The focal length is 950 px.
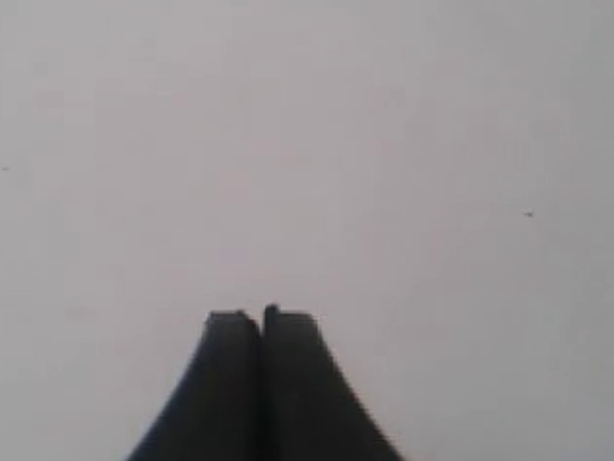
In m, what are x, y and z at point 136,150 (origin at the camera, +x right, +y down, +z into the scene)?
(-0.060, -0.028, 0.331)

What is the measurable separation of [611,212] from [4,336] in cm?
19.4

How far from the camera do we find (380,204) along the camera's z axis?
318 mm

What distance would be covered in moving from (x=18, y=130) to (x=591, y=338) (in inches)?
7.96

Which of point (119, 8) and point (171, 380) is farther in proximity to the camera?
point (119, 8)

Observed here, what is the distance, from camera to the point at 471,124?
345mm

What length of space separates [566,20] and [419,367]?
0.575 feet

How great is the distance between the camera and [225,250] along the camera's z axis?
30.3 centimetres

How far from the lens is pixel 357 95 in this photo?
0.353 metres

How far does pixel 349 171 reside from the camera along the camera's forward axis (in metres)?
0.327

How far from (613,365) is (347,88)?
0.444 ft

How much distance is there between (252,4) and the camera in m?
0.387

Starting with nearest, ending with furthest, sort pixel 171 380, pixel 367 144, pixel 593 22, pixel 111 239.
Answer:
pixel 171 380 → pixel 111 239 → pixel 367 144 → pixel 593 22

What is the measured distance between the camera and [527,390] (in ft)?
0.909

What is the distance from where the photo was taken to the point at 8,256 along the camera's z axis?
11.75 inches

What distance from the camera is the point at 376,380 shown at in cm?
27.7

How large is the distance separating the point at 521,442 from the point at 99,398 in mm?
115

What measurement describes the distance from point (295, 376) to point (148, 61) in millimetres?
282

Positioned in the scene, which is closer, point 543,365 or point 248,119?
point 543,365

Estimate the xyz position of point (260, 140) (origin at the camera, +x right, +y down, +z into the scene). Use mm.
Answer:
(-16, -32, 336)

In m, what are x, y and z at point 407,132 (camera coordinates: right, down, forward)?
(0.036, -0.035, 0.341)

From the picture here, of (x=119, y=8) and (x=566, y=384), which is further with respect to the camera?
(x=119, y=8)

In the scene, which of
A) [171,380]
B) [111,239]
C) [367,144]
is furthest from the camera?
[367,144]
